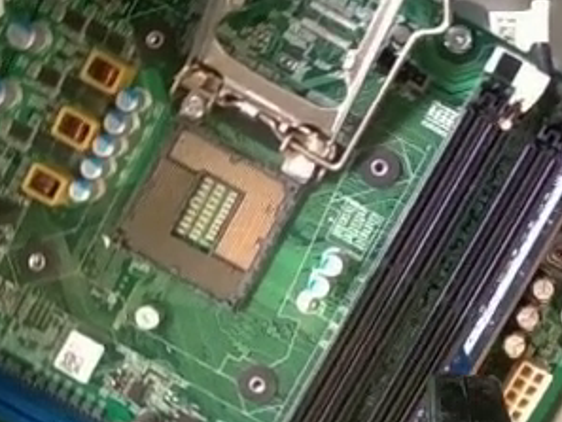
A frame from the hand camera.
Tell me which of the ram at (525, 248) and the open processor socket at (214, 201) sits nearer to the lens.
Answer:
the ram
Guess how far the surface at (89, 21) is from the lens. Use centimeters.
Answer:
22.7 cm
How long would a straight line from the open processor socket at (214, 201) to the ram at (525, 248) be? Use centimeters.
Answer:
9.1 cm
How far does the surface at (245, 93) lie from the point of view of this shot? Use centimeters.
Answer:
21.4 cm
